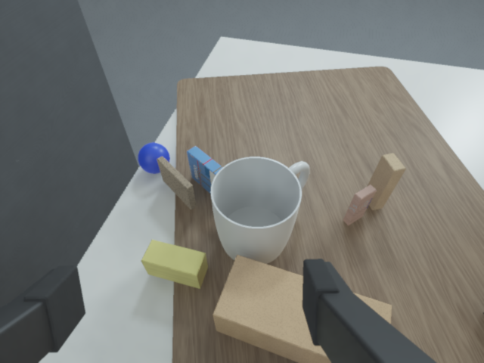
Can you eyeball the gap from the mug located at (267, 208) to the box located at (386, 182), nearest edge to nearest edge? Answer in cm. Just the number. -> 7.4
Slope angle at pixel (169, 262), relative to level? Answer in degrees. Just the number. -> 0
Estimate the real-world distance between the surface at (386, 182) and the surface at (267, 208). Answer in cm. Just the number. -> 13.2
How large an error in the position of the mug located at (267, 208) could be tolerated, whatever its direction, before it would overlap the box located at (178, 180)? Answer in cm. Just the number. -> 3.7
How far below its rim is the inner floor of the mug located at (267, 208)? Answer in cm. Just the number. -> 7.8
